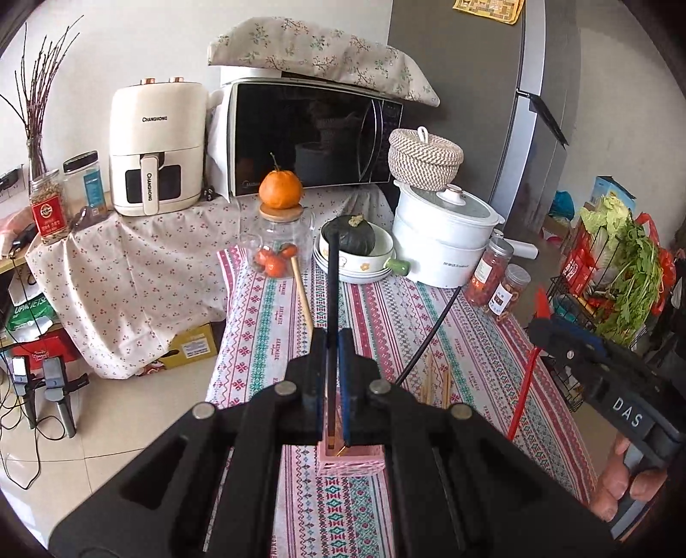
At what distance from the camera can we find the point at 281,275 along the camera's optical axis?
1.640 ft

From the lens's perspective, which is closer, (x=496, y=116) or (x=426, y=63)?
(x=496, y=116)

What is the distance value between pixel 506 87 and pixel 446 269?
0.55 m

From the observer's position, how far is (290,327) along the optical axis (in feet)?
1.34

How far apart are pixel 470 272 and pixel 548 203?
3.331 feet

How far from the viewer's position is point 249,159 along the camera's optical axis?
0.48m

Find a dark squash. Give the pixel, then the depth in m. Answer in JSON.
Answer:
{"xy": [356, 249], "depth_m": 0.484}

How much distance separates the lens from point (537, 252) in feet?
1.82

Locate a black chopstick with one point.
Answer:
(331,283)

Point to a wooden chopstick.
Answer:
(302, 296)

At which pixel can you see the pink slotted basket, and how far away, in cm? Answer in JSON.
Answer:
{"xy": [350, 462], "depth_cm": 18.0}

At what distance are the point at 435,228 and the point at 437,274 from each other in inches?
3.95

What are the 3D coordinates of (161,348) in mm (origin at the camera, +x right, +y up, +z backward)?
(-392, -181, -500)

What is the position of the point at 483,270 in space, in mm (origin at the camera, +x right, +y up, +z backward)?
(308, -2, -472)

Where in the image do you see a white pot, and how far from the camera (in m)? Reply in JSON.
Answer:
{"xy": [446, 241], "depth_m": 0.462}

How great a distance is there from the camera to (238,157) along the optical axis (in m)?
0.46

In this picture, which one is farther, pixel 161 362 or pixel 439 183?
pixel 161 362

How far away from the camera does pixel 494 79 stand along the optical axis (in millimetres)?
482

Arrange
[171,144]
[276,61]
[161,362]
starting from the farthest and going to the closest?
[161,362] > [171,144] > [276,61]

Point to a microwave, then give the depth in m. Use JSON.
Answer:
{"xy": [313, 137], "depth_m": 0.538}

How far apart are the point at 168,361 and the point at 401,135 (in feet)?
2.61

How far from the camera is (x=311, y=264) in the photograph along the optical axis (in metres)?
0.55

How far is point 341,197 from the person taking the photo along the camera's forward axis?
716 millimetres
